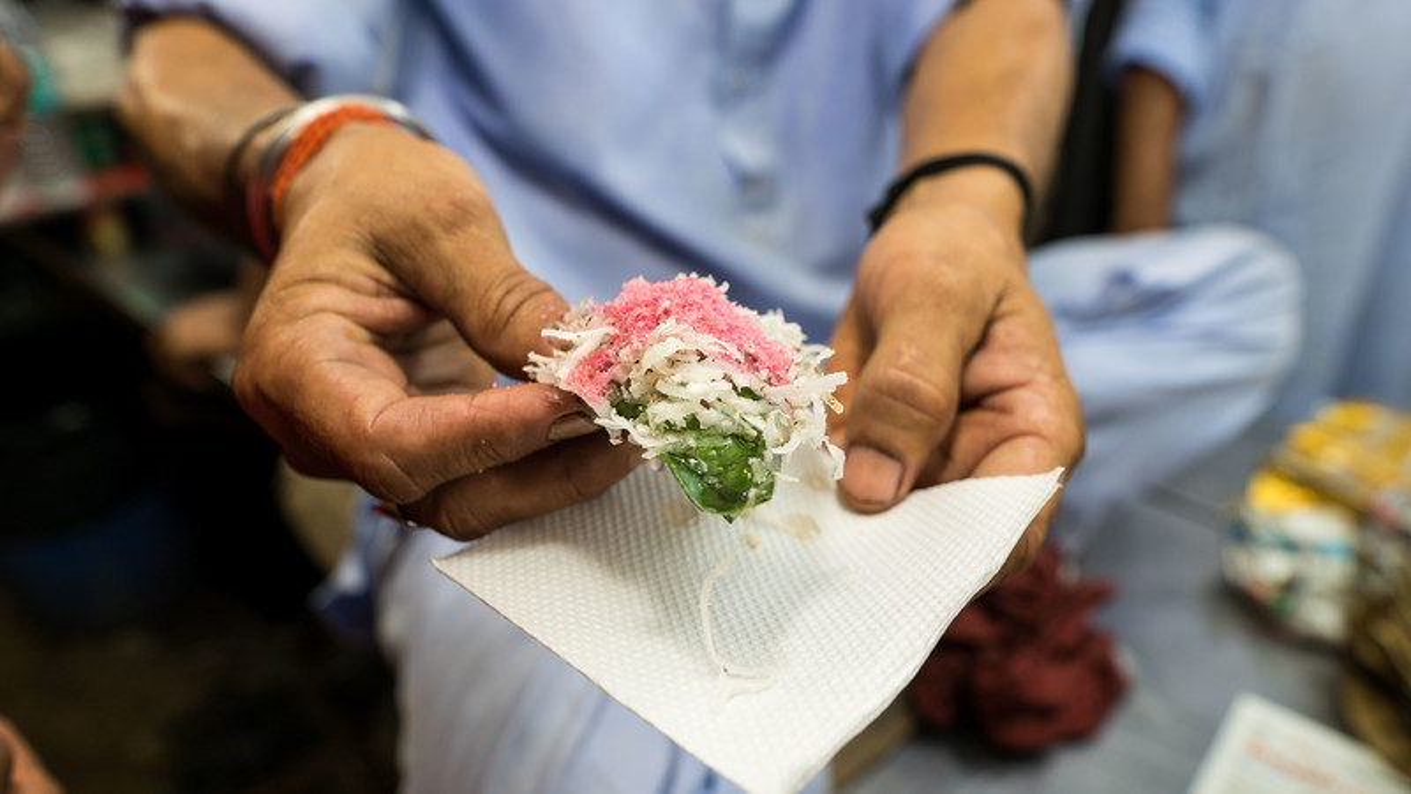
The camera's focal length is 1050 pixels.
What's the camera's distance to the orange beaded bracelet?
Answer:
About 0.309 metres.
Estimate the distance from the camera to the pink shredded coconut at (685, 311).
Answer:
About 0.248 metres.
How far away does the white shredded coconut at (702, 385) sit from the point where this was shot?
Answer:
About 0.239 metres.
What's the depth of the red cloth in this frame?
Answer:
About 0.421 metres.
Can you tell how far the surface at (397, 193) is from the camera?
Answer:
About 0.275 metres.
What distance separates the surface at (1276, 290) from the pink shredded coconut at (685, 311)?
Answer:
About 0.414 metres.
